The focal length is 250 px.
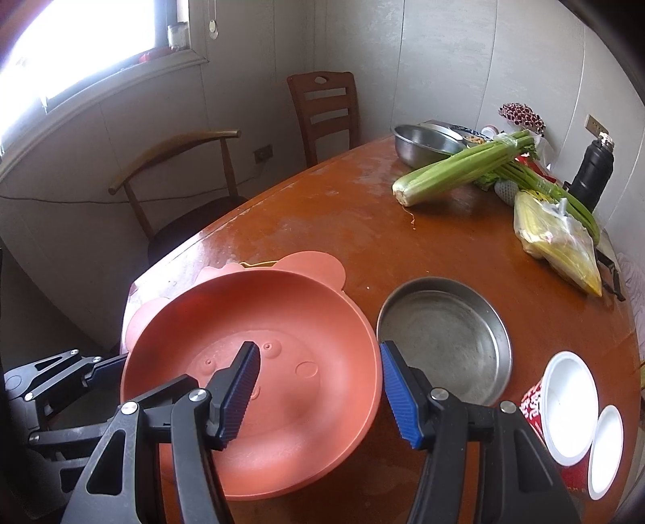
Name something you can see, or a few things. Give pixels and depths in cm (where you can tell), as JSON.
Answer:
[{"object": "steel bowl", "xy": [423, 145]}, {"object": "round metal pan", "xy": [448, 339], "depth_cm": 20.7}, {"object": "wooden table", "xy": [323, 218], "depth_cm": 31.5}, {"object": "black flask", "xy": [593, 173]}, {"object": "plate", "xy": [296, 410], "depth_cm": 12.4}]

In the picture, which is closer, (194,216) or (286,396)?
(286,396)

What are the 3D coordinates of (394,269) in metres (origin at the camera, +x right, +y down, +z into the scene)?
(0.082, -0.013, 0.261)

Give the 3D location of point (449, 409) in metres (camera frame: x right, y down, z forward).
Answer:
(0.043, 0.042, 0.066)

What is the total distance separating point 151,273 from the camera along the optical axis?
0.836 ft

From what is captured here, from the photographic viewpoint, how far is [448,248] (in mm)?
286

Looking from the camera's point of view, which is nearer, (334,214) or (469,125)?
(334,214)

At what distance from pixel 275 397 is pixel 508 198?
0.52 m

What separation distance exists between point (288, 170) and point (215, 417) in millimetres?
1392

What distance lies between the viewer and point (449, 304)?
229mm

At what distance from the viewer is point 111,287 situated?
0.71m

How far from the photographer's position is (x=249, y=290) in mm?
156

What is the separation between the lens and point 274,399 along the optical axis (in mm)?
128

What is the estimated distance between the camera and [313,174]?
39.3 centimetres

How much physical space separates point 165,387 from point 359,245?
243 millimetres

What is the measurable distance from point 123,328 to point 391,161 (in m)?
0.52

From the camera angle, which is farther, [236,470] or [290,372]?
[290,372]

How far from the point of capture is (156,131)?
0.60 meters
